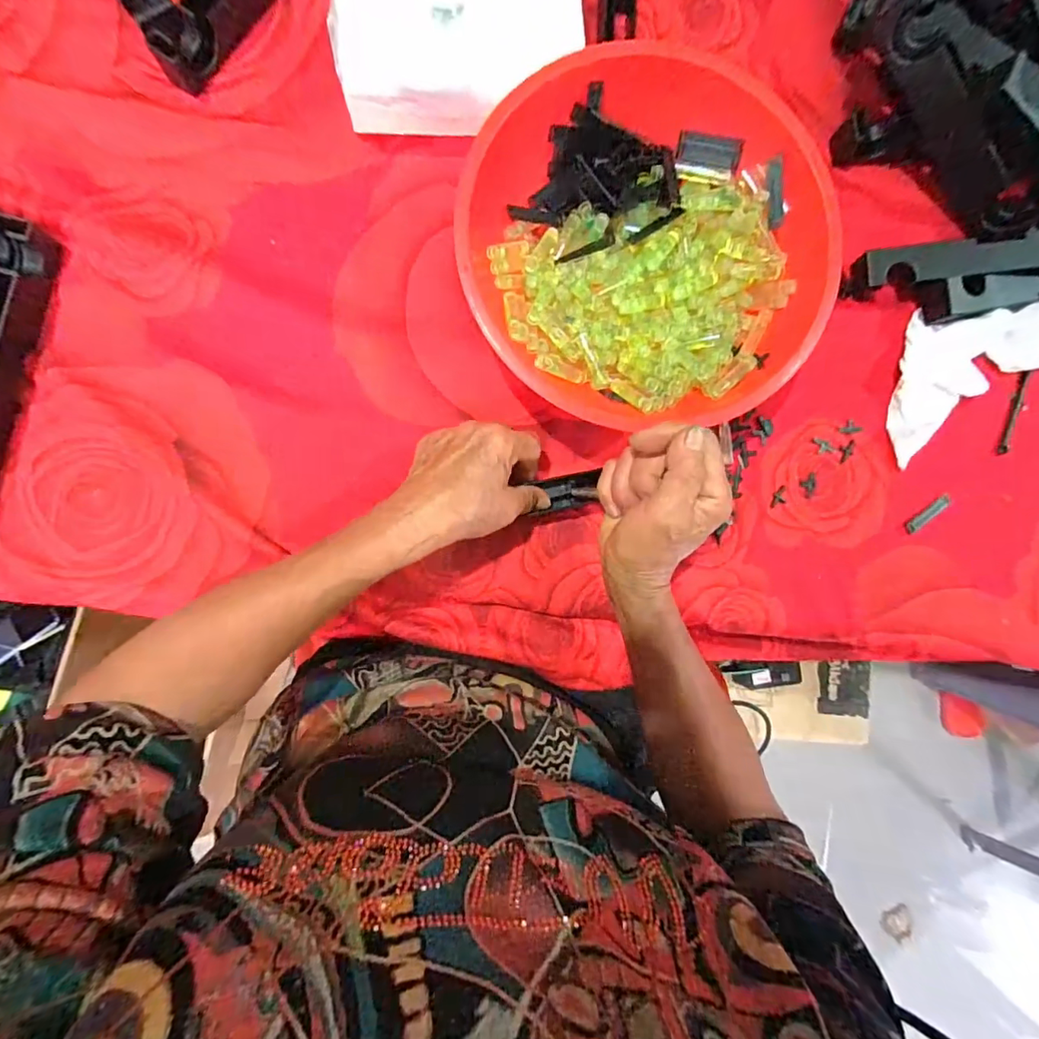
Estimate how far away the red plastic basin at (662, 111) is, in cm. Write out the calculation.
Edge pixels: (636, 40), (636, 431)
Real span: about 27.5 cm
Span in the image = 431 - 40 = 391 px
Focal length: about 500 px
Distance = focal length * real span / span in the image = 500 * 27.5 / 391 = 35.2 cm
